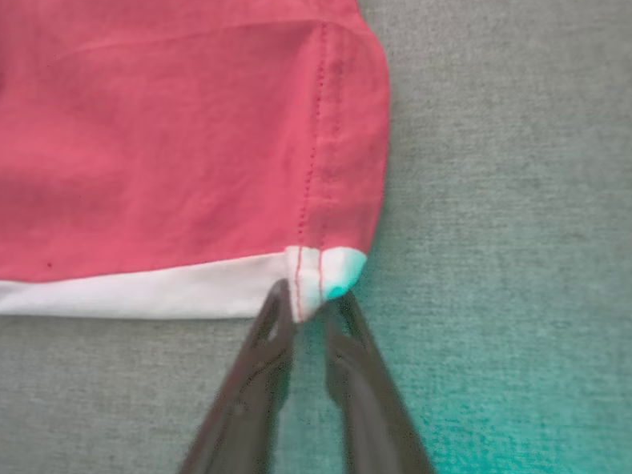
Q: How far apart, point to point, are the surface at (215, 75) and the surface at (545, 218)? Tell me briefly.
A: I'd say 0.097 meters.
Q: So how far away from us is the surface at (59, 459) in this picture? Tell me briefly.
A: Approximately 0.102 meters.
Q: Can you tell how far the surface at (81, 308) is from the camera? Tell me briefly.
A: Around 0.115 meters.
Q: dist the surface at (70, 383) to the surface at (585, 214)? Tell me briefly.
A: Approximately 0.147 meters.
